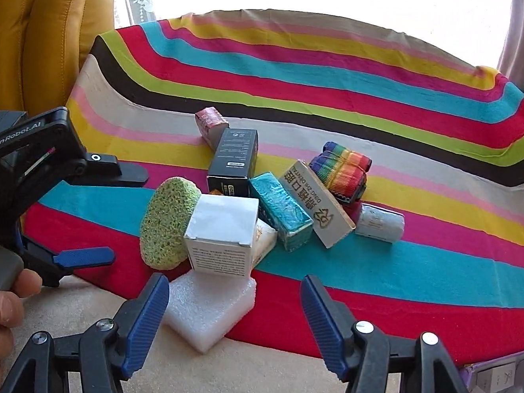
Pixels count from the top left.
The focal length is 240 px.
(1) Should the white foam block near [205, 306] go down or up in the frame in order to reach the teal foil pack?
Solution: up
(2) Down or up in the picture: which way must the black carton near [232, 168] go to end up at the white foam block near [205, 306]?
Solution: down
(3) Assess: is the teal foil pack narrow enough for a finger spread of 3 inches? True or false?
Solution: True.
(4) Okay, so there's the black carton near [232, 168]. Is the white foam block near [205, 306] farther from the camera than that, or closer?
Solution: closer
